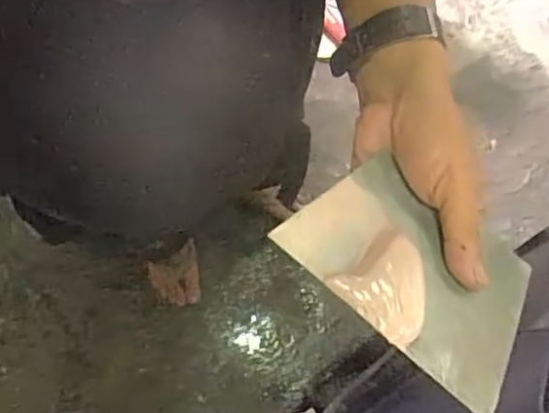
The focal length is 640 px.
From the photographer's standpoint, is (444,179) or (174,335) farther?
(174,335)

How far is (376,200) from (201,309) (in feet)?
3.76

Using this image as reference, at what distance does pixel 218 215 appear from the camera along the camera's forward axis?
150.1 cm

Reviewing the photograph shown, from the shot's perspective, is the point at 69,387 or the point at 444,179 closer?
the point at 444,179

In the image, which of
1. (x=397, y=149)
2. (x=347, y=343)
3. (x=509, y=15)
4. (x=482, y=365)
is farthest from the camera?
(x=509, y=15)

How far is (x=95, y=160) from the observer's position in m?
1.45

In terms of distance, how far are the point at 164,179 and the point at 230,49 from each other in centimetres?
33.3

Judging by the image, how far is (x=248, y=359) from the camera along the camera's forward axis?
4.705 ft

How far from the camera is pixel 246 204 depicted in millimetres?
1502

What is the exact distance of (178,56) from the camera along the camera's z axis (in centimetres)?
143.5

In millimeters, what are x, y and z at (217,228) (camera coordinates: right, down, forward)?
(-133, 51, 1493)

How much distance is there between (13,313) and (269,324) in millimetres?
597

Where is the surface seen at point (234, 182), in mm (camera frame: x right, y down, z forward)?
(-95, -56, 1503)

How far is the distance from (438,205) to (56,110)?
1.17 meters

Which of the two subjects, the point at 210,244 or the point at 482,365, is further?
the point at 210,244

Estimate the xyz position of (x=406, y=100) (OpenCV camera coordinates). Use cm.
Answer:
(7.9, -6.3, 38.2)

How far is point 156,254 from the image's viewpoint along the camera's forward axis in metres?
1.44

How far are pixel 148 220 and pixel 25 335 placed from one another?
1.292 feet

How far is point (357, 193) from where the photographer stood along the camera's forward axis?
371mm

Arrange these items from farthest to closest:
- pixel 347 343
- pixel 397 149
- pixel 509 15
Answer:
pixel 509 15 > pixel 347 343 > pixel 397 149

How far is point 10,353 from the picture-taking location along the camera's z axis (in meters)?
1.46

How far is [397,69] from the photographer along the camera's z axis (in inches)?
15.47

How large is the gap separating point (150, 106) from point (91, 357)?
1.985 feet
